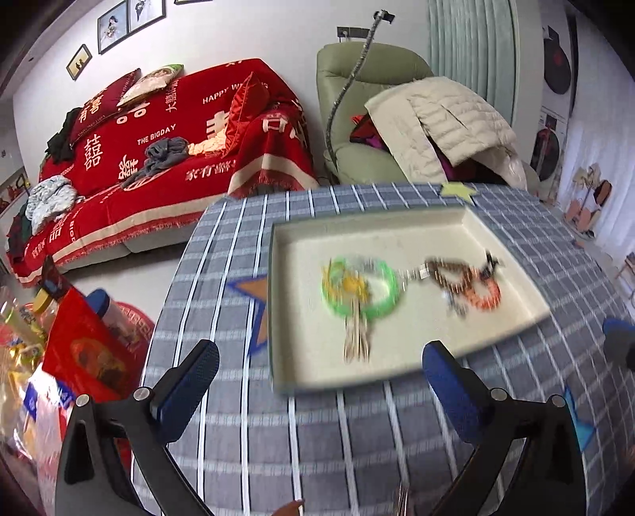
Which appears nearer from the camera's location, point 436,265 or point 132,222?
point 436,265

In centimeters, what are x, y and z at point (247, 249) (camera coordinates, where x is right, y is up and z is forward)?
(-9.9, 3.0, 31.9)

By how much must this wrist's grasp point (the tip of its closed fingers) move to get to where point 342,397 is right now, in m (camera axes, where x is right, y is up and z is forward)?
(0.018, -0.066, 0.046)

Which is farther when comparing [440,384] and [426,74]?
[426,74]

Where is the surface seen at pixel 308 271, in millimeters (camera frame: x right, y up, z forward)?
(-13, 1, 279)

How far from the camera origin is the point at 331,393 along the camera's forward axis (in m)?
0.179

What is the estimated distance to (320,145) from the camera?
147.8 cm

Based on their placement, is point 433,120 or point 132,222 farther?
point 132,222

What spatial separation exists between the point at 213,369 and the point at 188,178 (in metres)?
1.011

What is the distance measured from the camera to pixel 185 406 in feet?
0.229

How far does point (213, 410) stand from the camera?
16.9 cm

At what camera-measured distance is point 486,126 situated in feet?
1.657

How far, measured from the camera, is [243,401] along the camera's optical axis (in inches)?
6.95

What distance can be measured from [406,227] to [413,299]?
0.421 feet

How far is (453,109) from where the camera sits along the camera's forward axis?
0.528 meters

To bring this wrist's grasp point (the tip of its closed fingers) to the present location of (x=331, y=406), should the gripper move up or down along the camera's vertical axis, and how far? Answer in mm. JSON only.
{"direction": "down", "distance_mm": 71}

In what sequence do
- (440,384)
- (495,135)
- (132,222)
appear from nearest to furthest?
(440,384), (495,135), (132,222)

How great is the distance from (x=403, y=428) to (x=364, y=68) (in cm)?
140.1

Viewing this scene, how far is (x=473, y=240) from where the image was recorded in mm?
307

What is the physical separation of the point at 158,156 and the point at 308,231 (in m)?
1.176

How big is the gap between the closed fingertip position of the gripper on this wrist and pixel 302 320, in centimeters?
10.4

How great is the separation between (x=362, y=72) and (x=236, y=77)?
2.392ft

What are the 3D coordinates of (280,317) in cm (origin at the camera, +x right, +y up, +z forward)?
(-3.8, -4.3, 22.7)

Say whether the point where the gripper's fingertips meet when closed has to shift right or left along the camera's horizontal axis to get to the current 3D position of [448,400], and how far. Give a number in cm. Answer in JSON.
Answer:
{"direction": "right", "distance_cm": 5.0}

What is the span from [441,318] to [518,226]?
293 mm

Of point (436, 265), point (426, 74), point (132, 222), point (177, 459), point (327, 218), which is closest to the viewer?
point (177, 459)

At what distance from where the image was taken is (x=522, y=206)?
38.4 cm
